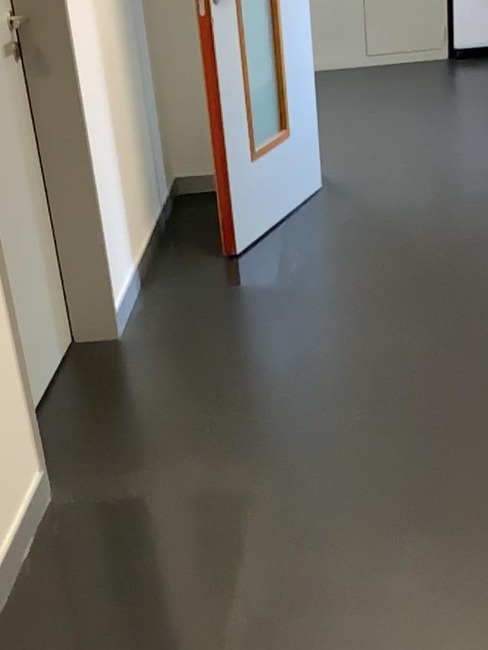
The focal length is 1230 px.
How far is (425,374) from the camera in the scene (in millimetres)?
3509

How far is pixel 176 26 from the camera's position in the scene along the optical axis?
4.85 m

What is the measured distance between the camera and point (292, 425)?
3.30 metres

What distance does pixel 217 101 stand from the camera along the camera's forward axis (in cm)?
444

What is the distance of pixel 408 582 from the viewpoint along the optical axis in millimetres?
2569

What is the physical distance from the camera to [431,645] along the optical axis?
2353 mm

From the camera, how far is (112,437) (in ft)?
11.0

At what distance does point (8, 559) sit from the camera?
2773mm

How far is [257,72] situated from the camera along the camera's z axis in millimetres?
4769

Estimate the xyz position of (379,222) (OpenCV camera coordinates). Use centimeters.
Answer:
(53, -39, 482)

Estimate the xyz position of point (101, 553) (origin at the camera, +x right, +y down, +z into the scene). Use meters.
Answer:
(-0.33, 0.53, 2.81)
